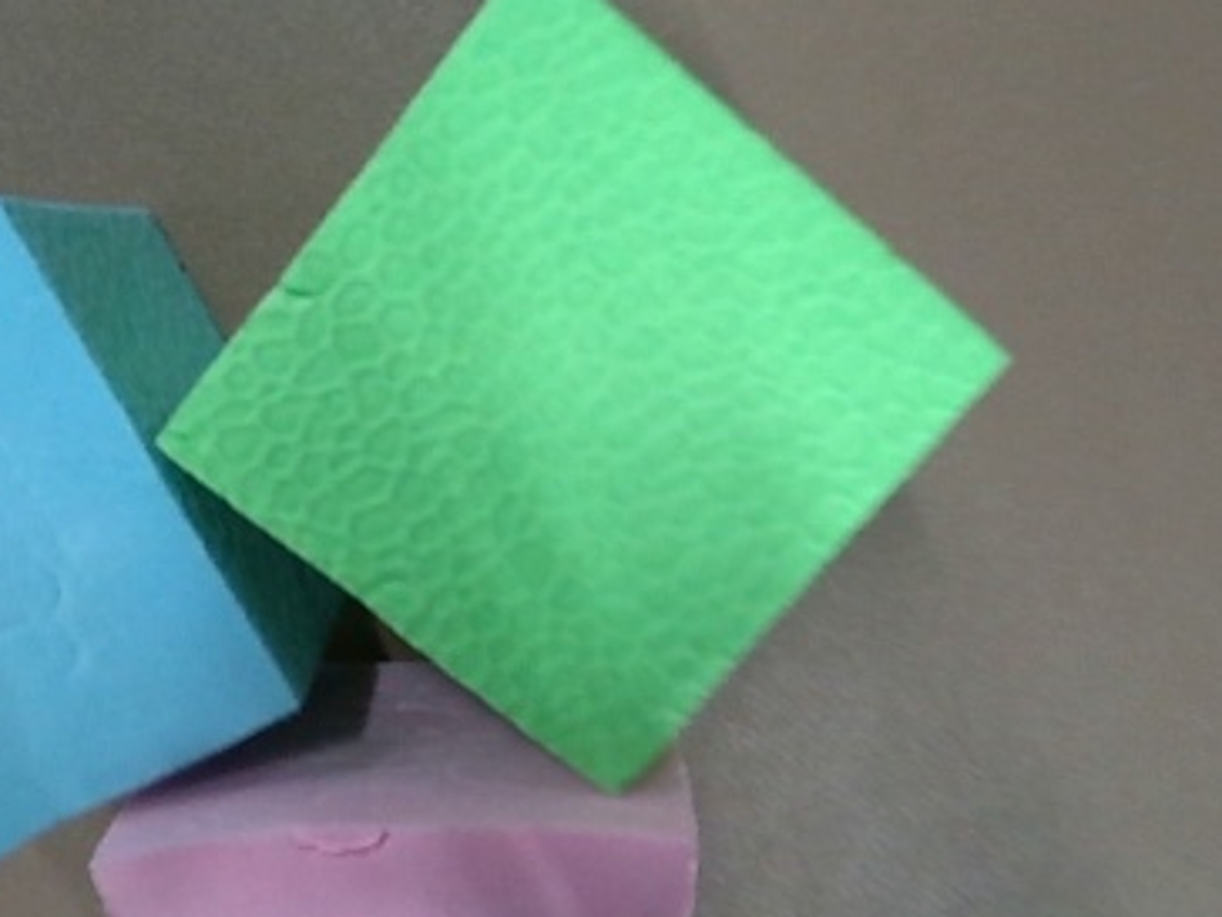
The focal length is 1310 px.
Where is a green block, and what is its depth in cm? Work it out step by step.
Position in the image: (589, 377)
Edge pixels: (374, 610), (775, 149)
Apparent span = √((775 − 374)² + (610 − 149)²) = 611 px
True span ≈ 5.9 cm
Depth = focal length × true span / apparent span = 1310 × 5.9 / 611 = 12.6 cm
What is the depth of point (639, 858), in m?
0.130
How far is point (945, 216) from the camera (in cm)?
18.3
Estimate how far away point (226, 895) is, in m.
0.133
